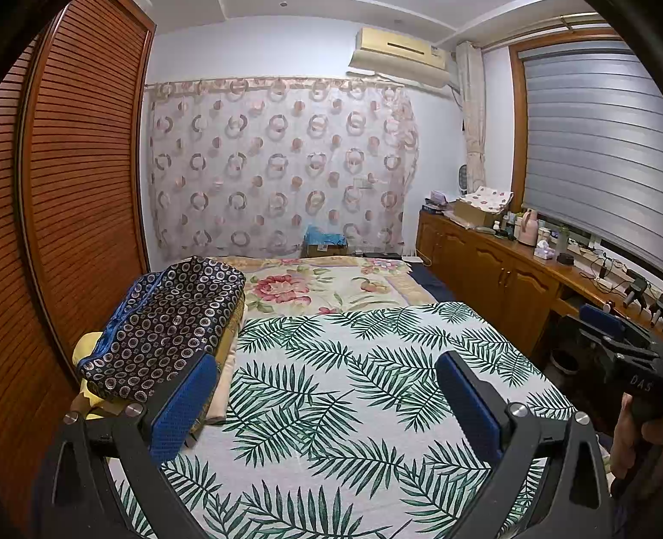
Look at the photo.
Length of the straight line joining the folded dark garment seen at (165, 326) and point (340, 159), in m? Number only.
1.94
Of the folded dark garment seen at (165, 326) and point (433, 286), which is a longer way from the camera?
point (433, 286)
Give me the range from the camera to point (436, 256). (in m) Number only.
2.07
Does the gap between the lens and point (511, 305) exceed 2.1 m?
no
